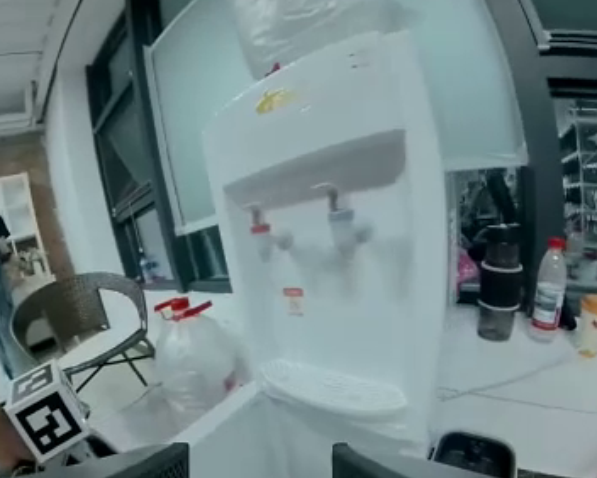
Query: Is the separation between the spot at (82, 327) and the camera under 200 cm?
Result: yes
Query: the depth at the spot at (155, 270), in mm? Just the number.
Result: 1928
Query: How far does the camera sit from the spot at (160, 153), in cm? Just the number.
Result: 147.8
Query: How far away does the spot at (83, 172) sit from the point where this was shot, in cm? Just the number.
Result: 182.3
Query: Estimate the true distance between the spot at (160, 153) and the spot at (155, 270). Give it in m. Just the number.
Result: 0.962
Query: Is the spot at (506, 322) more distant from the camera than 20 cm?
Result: yes
